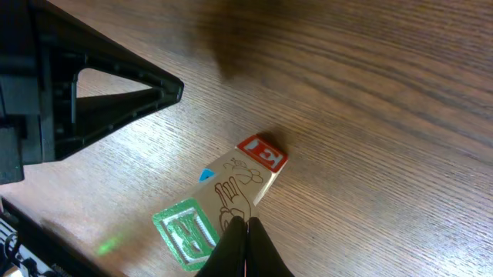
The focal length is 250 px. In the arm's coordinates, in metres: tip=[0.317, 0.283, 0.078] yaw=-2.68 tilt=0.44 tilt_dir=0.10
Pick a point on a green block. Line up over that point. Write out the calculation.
Green block: at (189, 234)
Spot straight below the gripper: (296, 156)
Gap right in the picture ~ -0.024 m
Gap up in the picture ~ -0.008 m
Picture right, in the arm's axes = (cos(yaw), sin(yaw)) = (cos(-2.68), sin(-2.68)) = (-0.895, -0.445)
Picture up, in the arm's axes = (-sin(yaw), cos(yaw)) = (0.445, -0.895)
Move = gap right * picture right + gap up * picture up = -0.024 * (-0.895, -0.445) + (-0.008) * (0.445, -0.895) = (0.018, 0.018) m
Target = tip + move = (0.317, 0.283) + (0.018, 0.018) = (0.335, 0.301) m
Distance to move = sqrt(0.018**2 + 0.018**2) = 0.025 m
Lined up before the move (within 0.02 m)? 0.025 >= 0.02, so no
